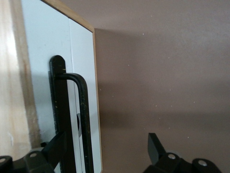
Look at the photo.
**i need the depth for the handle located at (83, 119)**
16.0 centimetres.

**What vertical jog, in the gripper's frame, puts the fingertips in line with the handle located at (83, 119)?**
Up 2.6 centimetres.

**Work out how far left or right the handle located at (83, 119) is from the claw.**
Left 2.7 centimetres.

